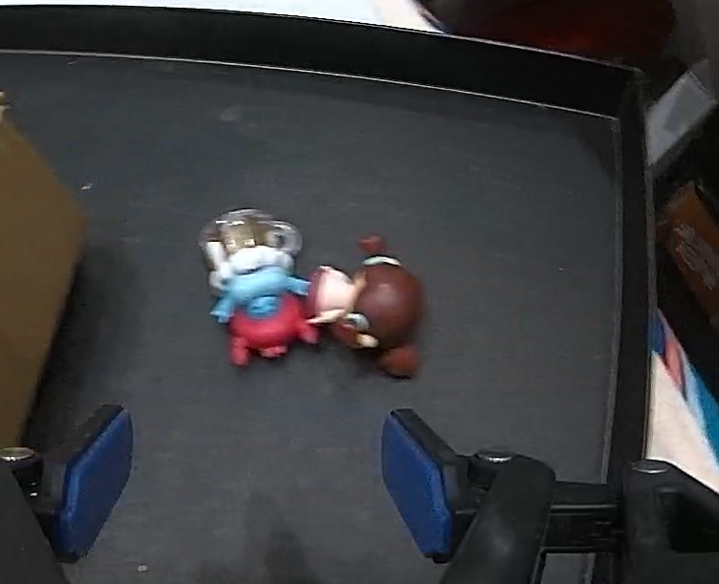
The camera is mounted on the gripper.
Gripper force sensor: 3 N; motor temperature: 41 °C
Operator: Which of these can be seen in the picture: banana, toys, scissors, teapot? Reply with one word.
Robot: Toys
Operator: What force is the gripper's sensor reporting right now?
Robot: The gripper's force sensor is reporting 3 N.
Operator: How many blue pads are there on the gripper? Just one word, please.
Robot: Two
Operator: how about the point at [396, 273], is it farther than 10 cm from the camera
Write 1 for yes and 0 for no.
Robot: 1
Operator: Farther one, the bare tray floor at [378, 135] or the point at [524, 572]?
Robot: the bare tray floor at [378, 135]
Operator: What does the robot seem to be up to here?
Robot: It seems to be reaching toward some small toys on a dark tray, perhaps to pick one up.
